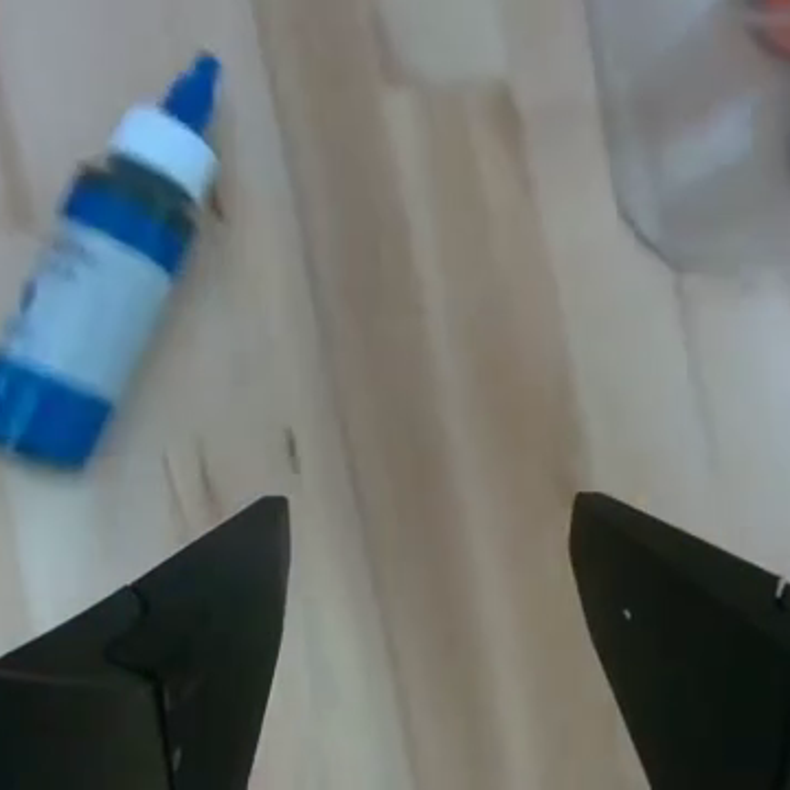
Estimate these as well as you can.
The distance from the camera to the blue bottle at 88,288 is 17.3 centimeters.
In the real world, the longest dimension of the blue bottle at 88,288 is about 12.0 centimeters.
